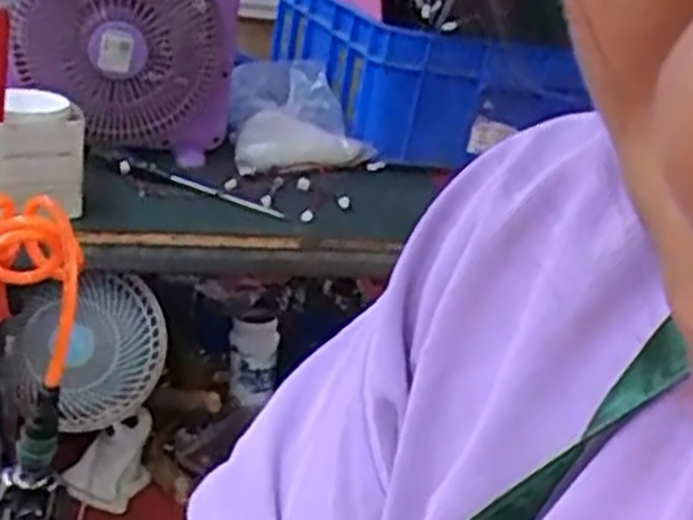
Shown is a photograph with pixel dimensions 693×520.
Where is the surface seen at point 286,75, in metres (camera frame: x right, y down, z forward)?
(-0.093, -0.286, 1.440)

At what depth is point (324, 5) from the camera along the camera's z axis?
1.52 meters

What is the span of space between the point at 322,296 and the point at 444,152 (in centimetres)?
32.3

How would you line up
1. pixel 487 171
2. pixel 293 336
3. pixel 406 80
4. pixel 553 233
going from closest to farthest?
pixel 553 233, pixel 487 171, pixel 406 80, pixel 293 336

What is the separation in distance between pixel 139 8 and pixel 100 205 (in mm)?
257

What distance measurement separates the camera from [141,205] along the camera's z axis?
42.85 inches

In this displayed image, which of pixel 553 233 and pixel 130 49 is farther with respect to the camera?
pixel 130 49

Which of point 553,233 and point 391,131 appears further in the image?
point 391,131

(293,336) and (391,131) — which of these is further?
(293,336)

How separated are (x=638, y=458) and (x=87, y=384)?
950 mm

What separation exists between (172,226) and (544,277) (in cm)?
83.0

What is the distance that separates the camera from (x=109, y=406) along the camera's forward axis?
3.722 ft

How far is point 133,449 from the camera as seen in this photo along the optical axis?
1215 millimetres

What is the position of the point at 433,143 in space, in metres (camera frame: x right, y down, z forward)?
(0.127, -0.169, 1.358)

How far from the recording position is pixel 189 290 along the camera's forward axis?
1.36 meters

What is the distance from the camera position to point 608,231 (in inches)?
9.50

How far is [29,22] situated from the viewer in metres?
1.02

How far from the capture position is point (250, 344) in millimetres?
1369

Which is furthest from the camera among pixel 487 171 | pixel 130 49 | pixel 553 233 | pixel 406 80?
pixel 406 80

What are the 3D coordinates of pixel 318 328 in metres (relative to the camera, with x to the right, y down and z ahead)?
(-0.047, 0.114, 1.538)

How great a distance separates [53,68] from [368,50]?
1.455 ft

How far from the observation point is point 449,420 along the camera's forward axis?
0.835 ft

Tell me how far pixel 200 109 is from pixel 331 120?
0.20m
